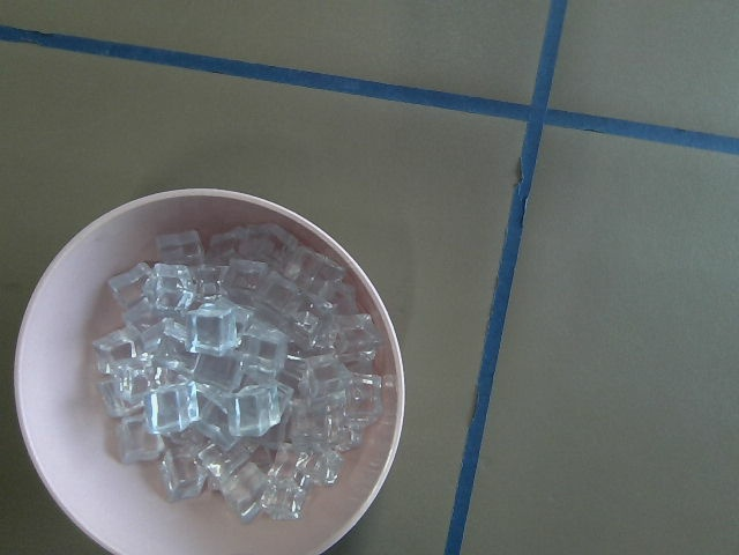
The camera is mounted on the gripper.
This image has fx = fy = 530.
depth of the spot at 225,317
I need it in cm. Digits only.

30.0

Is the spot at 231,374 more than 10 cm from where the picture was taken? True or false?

True.

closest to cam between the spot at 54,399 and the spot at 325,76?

spot at 54,399

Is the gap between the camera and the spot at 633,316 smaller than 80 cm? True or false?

True.

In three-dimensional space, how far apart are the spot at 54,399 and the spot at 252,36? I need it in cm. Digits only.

25.5

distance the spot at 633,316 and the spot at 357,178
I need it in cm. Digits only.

20.0

